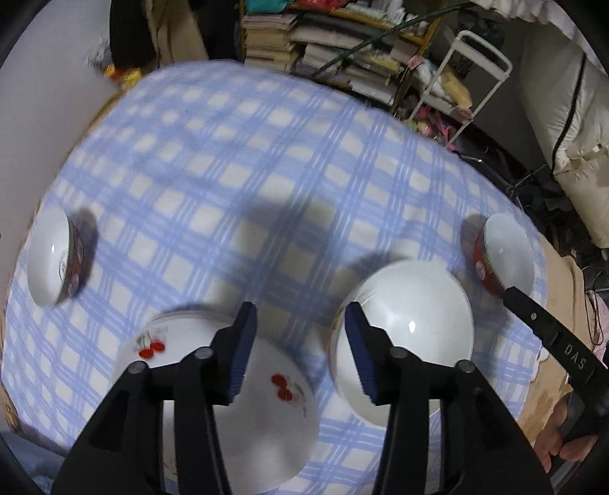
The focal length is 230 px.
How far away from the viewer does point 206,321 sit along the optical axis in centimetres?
16.4

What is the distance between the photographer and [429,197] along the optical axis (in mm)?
260

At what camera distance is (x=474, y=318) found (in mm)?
218

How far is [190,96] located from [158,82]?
12.9 cm

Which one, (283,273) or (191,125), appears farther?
(191,125)

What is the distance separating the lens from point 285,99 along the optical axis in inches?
11.13

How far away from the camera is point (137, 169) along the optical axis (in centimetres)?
22.5

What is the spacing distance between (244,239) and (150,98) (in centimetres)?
31.4

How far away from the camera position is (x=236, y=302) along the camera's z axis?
0.657 ft

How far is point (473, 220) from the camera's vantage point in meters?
0.26

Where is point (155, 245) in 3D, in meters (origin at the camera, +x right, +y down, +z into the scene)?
(-0.147, -0.003, 0.204)

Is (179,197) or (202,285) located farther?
(179,197)

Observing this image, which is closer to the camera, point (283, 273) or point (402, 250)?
point (283, 273)

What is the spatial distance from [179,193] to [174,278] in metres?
0.09

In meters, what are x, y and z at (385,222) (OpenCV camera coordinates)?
(0.091, -0.027, 0.243)

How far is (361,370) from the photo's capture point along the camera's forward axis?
81 millimetres

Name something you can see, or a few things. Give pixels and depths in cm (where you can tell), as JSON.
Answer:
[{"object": "plain white bowl", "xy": [414, 335], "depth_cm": 20.8}, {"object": "counter", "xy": [266, 160], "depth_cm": 24.4}, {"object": "smaller red-sided bowl", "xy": [502, 255], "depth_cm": 24.6}, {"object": "white wire rack", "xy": [468, 76]}]

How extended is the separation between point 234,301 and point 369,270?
0.13 metres
